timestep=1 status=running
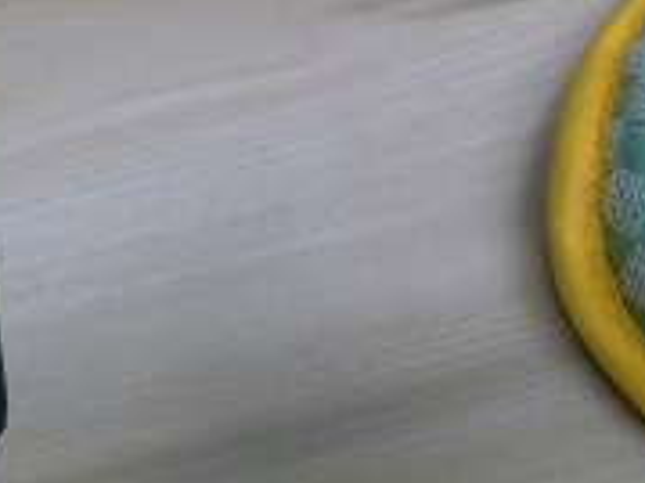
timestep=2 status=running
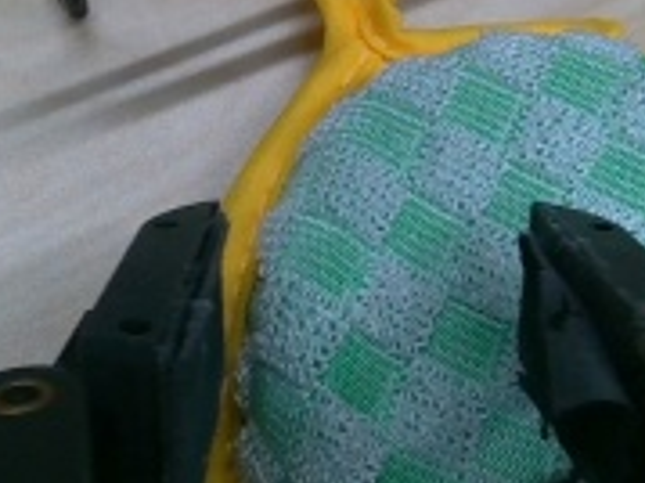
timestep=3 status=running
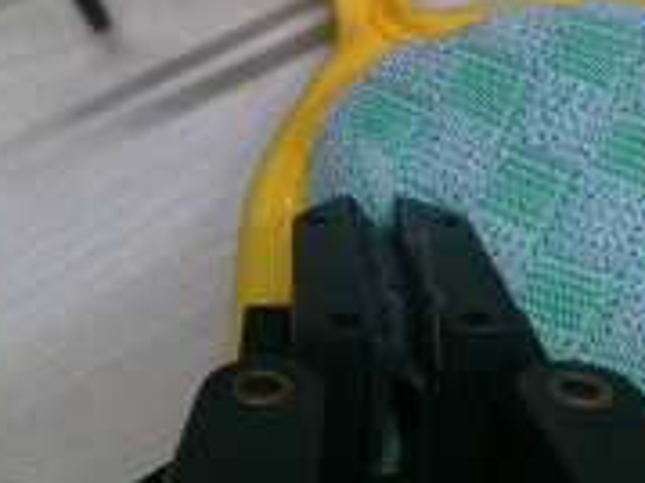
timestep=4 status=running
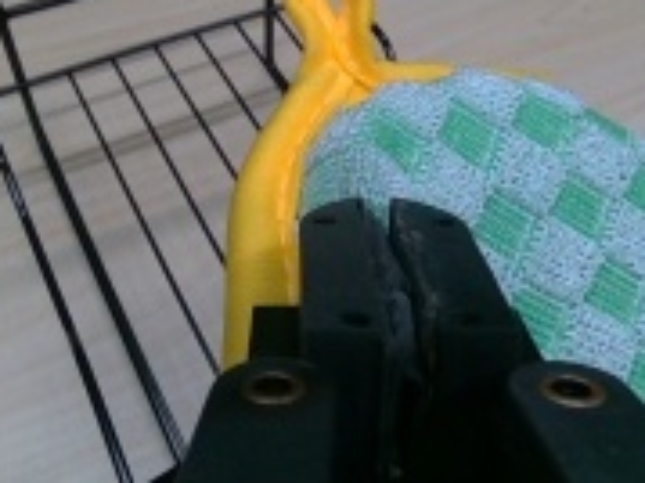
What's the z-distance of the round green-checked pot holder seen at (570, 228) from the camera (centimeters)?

13.7

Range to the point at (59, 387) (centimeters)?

25.8

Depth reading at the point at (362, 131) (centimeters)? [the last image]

13.5

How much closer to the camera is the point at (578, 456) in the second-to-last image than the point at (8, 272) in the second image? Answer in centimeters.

6.8

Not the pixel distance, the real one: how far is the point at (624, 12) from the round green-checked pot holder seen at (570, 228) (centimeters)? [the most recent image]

29.6

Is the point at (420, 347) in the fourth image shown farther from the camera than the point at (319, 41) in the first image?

no

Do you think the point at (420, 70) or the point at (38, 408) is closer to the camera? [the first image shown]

point at (38, 408)

